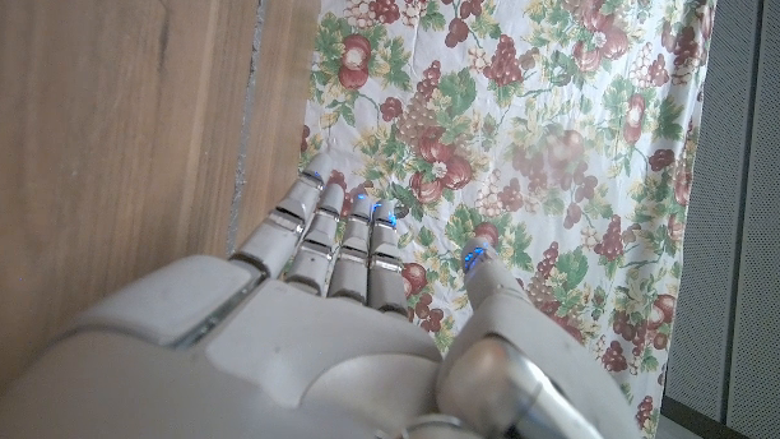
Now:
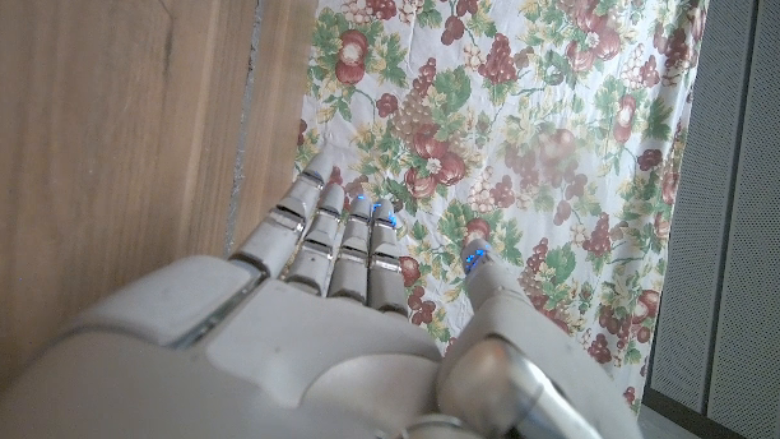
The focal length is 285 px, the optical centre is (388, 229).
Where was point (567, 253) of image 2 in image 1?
[579, 257]
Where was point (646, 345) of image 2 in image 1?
[663, 351]
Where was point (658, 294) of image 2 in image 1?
[673, 298]
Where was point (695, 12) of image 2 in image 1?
[703, 9]
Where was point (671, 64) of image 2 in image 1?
[680, 62]
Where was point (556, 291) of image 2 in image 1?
[568, 297]
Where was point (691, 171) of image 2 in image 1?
[701, 174]
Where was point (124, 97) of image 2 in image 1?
[113, 93]
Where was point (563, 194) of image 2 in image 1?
[573, 197]
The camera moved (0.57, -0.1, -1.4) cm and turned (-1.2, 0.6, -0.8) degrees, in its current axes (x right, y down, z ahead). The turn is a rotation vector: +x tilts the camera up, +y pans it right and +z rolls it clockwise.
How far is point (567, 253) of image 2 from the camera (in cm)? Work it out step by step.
In image 1: (579, 257)
Lens distortion: small
Corrected for the turn = (579, 257) rotated by (1.2, -0.6, 0.8) degrees = (574, 253)
Disparity in x = 574 - 567 = 7 px, too small to triangulate
Depth by eye ≈ 63.7 cm
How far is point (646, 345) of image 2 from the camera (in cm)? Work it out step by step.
In image 1: (663, 351)
Lens distortion: small, but non-square pixels can throw off triangulation
Depth by eye ≈ 68.1 cm
